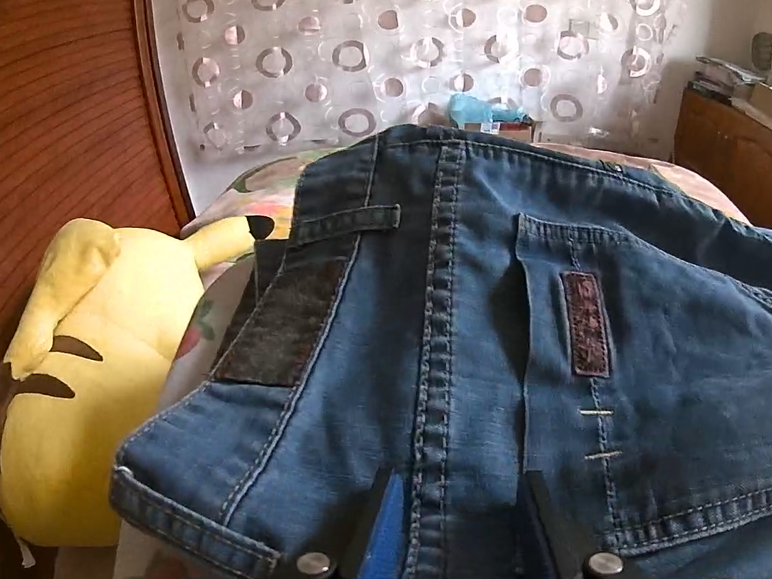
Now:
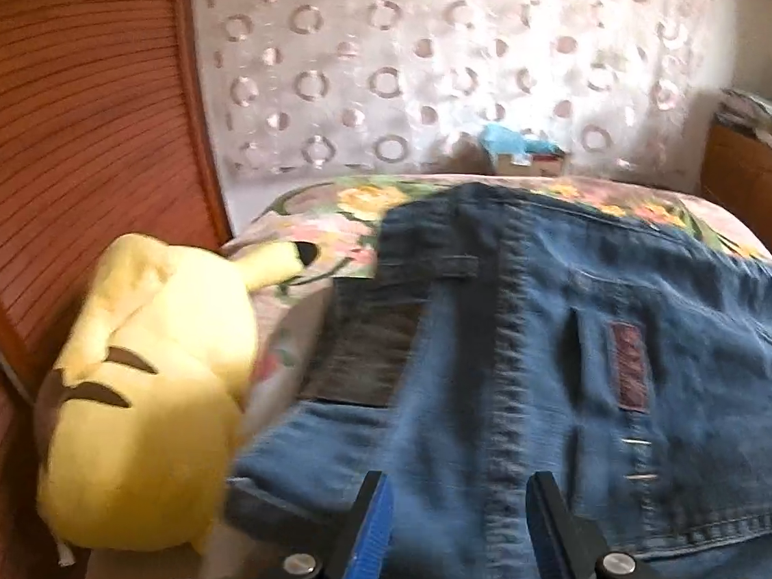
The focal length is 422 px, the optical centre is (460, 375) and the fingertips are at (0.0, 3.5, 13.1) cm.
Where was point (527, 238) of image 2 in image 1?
[462, 181]
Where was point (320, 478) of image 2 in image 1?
[211, 470]
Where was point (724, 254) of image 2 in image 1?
[699, 204]
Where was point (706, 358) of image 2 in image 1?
[679, 312]
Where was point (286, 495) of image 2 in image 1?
[171, 488]
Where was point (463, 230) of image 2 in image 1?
[390, 178]
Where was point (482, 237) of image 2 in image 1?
[411, 184]
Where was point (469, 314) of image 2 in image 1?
[392, 272]
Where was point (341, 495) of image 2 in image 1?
[231, 491]
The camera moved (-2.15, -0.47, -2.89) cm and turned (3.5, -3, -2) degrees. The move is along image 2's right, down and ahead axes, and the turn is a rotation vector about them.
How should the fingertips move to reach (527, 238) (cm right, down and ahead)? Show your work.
In image 1: (462, 181)
Lens distortion: small
Without the rotation = (462, 181) rotated by (-3.5, 3, 2) degrees = (490, 212)
Shift in x = 490 - 527 = -37 px
Pixels from centre = 490 - 460 = 30 px
Depth = (focal length * move right - pixels from centre * move ahead) / shift = (422 * (-2.15) - 30 * (-2.89)) / (-37) = (-907.3 - (-86.7)) / (-37) = -820.6 / (-37) = 22.2 cm
Right of the camera ≈ 3.7 cm
Down from the camera ≈ -7.6 cm
Offset = (right, down, depth) - fingertips = (3.7, -7.6, 22.2) - (0.0, 3.5, 13.1) = (3.7, -11.1, 9.1) cm
If I closed now, would that point be between the fingertips? no
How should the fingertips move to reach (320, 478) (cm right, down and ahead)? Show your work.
In image 1: (211, 470)
Lens distortion: too large to triangulate
Estimated depth ≈ 14.1 cm
Right of the camera ≈ -5.0 cm
Down from the camera ≈ 3.7 cm
Offset = (right, down, depth) - fingertips = (-5.0, 3.7, 14.1) - (0.0, 3.5, 13.1) = (-5.0, 0.2, 1.0) cm
If I closed now, would that point be between the fingertips? maybe
